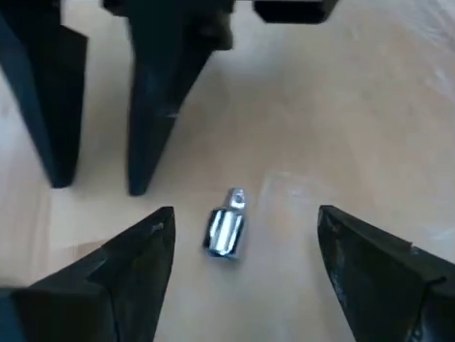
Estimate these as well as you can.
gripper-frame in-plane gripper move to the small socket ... 0.8cm left; 1.0cm down
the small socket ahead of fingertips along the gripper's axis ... 0.8cm
